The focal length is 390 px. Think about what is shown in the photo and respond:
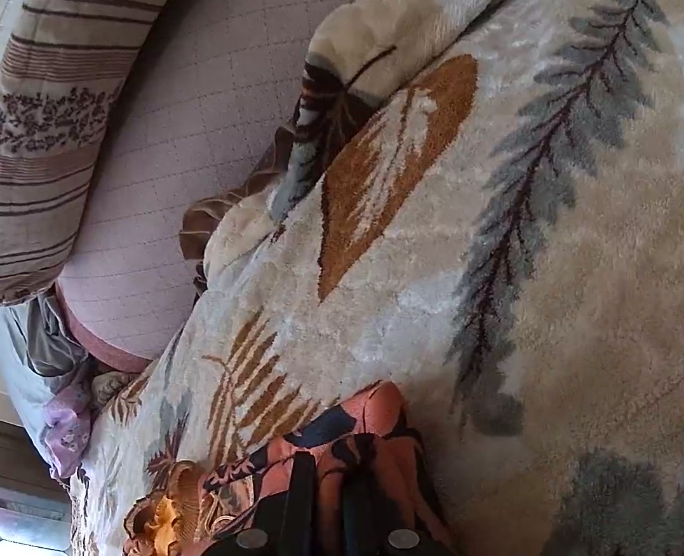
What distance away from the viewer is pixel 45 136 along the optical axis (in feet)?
0.80

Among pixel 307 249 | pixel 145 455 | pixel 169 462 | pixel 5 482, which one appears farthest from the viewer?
pixel 5 482

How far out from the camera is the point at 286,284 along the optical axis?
0.842ft

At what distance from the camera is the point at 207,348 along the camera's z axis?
0.31 meters

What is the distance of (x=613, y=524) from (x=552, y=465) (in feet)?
0.09

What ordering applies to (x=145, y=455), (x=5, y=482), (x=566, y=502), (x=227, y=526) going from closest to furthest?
(x=566, y=502)
(x=227, y=526)
(x=145, y=455)
(x=5, y=482)

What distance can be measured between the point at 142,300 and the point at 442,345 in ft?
1.28

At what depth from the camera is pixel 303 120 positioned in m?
0.25

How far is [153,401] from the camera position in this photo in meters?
0.41

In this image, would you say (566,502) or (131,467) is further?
(131,467)

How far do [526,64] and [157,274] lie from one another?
0.39 metres

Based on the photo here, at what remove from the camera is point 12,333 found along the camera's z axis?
1.733 feet

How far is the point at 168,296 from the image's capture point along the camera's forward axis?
422 mm

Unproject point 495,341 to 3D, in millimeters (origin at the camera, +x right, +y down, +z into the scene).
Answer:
(54, 20, 129)

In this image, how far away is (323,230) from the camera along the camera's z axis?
0.25 m

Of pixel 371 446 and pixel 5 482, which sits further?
pixel 5 482

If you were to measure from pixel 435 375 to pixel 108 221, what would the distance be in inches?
14.97

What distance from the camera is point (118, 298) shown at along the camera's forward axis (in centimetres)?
42.6

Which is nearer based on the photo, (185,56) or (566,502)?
(566,502)

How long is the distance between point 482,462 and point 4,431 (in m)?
1.46

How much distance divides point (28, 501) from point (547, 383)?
56.34 inches

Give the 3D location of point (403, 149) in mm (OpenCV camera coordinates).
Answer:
(36, -76, 219)

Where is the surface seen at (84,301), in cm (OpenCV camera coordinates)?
(-33.9, 1.6, 43.8)
